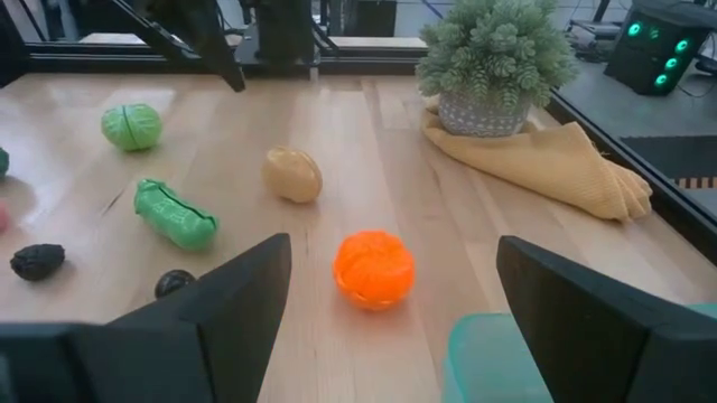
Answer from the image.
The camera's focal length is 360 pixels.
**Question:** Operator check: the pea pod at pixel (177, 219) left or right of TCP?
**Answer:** Left

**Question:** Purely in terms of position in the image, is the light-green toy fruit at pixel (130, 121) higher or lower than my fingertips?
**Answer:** Higher

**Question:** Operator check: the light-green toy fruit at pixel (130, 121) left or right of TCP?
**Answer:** Left

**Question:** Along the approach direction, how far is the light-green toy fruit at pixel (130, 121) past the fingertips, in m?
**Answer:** About 0.253 metres

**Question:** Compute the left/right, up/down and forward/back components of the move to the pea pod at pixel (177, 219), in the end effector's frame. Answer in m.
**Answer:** 0.139 metres left / 0.049 metres down / 0.140 metres forward

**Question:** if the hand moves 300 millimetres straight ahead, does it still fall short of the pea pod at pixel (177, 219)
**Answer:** No

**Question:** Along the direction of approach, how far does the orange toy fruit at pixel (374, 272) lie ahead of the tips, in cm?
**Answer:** About 9.6 centimetres

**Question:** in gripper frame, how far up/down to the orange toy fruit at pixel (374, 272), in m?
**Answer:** 0.064 metres down

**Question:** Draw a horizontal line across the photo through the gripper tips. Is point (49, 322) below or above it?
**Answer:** Below

